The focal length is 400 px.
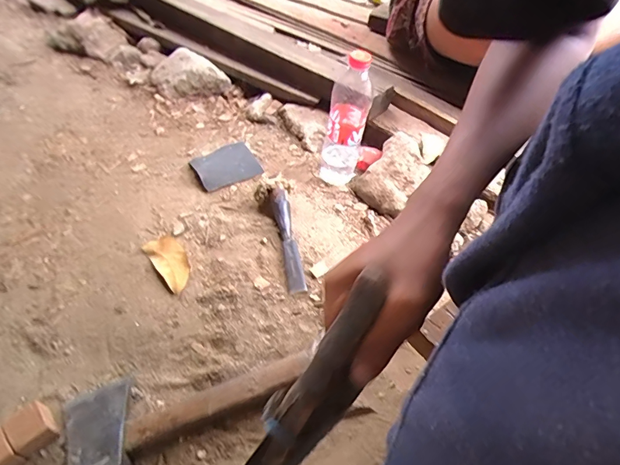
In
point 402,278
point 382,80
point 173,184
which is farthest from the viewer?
point 382,80

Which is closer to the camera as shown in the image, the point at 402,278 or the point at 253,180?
the point at 402,278

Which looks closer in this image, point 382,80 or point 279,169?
point 279,169

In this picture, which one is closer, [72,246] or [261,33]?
[72,246]

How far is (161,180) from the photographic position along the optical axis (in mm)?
711

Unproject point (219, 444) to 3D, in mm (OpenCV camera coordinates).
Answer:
(-96, 226, 422)

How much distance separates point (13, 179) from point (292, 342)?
22.82 inches

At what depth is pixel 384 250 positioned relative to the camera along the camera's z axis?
0.822 ft

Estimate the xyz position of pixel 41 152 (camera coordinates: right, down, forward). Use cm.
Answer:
(-51.5, -15.2, 76.1)

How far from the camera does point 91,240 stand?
61.2 cm

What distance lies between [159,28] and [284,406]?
1048 millimetres

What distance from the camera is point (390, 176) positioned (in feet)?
2.200

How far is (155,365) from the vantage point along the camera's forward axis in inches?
19.17

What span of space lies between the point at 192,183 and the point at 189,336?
30.5 cm

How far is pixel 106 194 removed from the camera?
67.6 centimetres

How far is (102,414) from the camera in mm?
433

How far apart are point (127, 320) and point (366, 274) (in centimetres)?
40.3

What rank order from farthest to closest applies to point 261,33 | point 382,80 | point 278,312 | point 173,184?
point 261,33 → point 382,80 → point 173,184 → point 278,312

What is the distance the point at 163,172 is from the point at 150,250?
199 mm

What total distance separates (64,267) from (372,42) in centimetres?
85.4

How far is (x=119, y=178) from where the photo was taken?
0.706 m

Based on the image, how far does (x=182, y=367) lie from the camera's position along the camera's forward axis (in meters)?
0.483

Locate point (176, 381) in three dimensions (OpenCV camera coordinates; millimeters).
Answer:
(-159, 177, 472)
